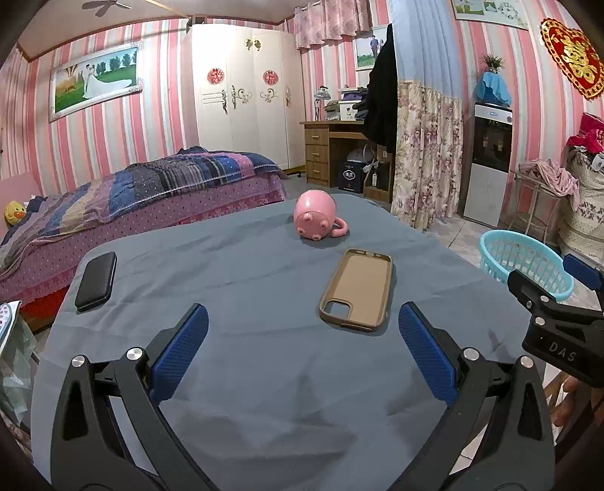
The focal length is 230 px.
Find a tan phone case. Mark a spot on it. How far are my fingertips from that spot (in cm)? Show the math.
Where the fingertips would meet: pixel (301, 301), depth ≈ 13.1 cm
Tan phone case: pixel (356, 288), depth ≈ 29.3 cm
Forward = object depth − fingertip depth = 29.3 − 13.1 = 16.2 cm
Right of the fingertips ≈ 7.0 cm
Down from the fingertips ≈ 2.8 cm
Straight-line distance = √(forward² + right² + down²) = √(16.2² + 7.0² + 2.8²) = 17.9 cm
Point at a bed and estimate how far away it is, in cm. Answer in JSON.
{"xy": [132, 196], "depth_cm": 92.0}
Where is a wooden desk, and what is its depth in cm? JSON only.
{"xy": [332, 151], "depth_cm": 233.8}
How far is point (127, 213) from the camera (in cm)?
88.7
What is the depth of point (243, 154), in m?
1.346
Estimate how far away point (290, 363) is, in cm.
20.4
